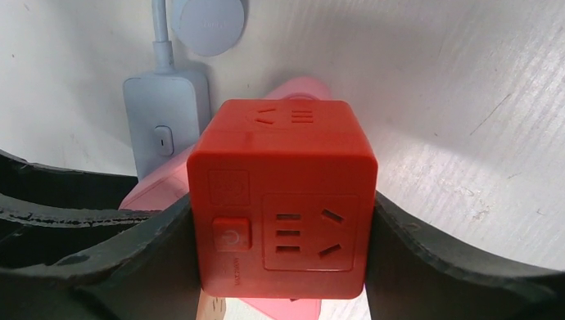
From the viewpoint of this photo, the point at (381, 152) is 18.6 centimetres away.
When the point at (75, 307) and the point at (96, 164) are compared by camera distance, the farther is the point at (96, 164).
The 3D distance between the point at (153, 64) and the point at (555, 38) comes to 21.7 centimetres.
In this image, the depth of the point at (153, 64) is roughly 23.3 centimetres.
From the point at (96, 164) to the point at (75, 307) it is 28.6 centimetres.
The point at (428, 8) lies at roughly 15.0 centimetres from the camera.
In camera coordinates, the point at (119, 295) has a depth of 6.6 centimetres.
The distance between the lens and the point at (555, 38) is 13.4 centimetres.
